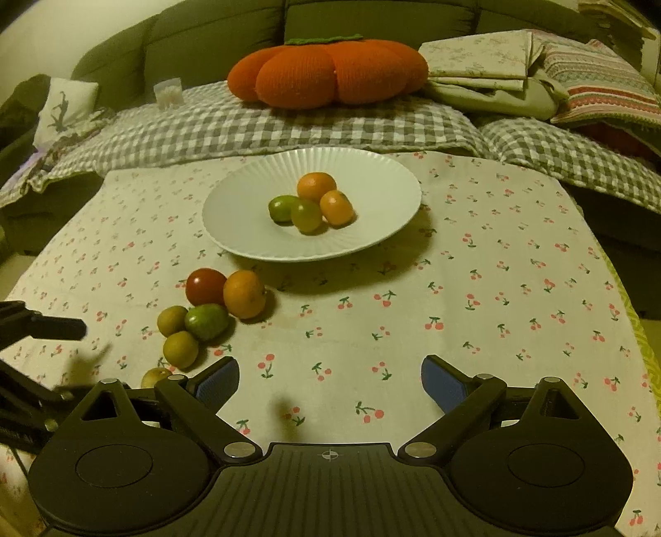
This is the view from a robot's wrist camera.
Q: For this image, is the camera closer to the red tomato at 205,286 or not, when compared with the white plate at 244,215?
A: yes
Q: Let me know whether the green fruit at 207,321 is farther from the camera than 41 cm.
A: no
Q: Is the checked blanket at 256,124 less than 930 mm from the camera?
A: yes
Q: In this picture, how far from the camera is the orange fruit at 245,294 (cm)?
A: 21.4 cm
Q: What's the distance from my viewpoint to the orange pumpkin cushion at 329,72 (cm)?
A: 36.9 cm
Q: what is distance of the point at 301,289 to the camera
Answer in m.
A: 0.248 m
